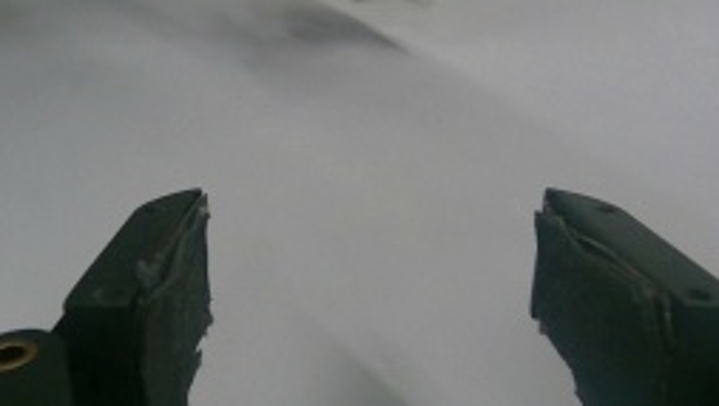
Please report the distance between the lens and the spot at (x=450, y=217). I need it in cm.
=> 18.8 centimeters
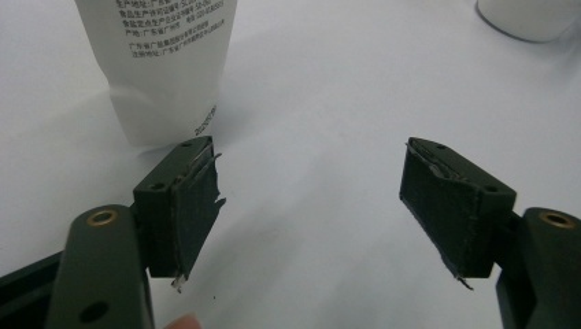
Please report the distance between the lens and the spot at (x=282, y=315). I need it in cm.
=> 11.5 centimeters
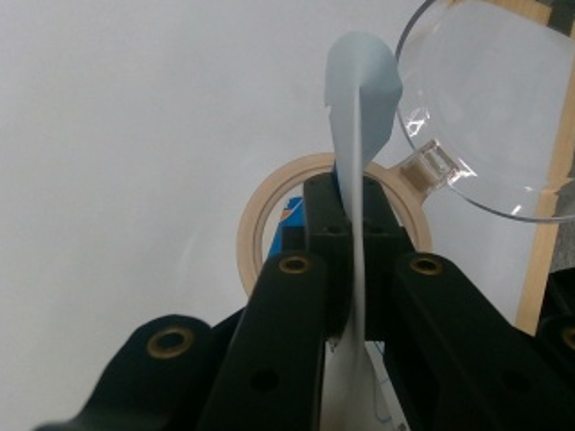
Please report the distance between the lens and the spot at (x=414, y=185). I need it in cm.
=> 16.1 centimeters
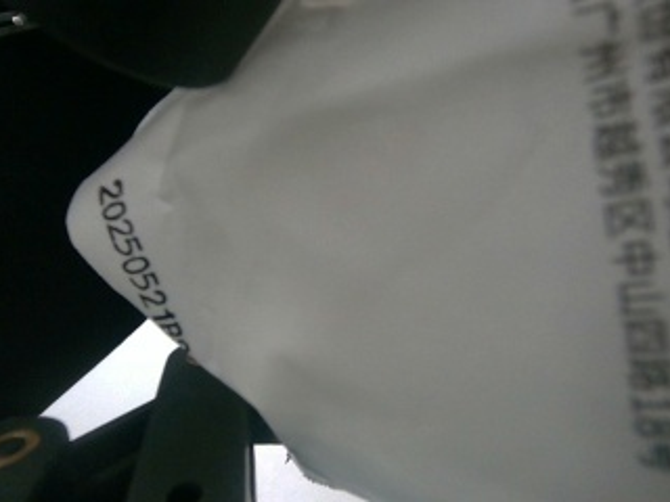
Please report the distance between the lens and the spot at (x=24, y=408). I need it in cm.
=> 35.9 centimeters
